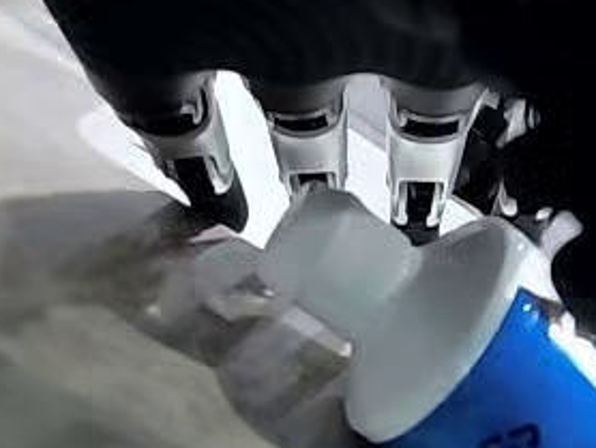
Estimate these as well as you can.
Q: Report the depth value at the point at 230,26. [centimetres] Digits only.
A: 9.1
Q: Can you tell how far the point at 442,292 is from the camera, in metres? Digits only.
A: 0.139
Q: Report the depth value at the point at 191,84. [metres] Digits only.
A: 0.124
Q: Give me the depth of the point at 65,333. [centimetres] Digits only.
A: 10.7
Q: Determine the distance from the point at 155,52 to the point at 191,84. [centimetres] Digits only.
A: 2.4
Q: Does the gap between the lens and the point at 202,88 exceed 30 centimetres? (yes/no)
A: No
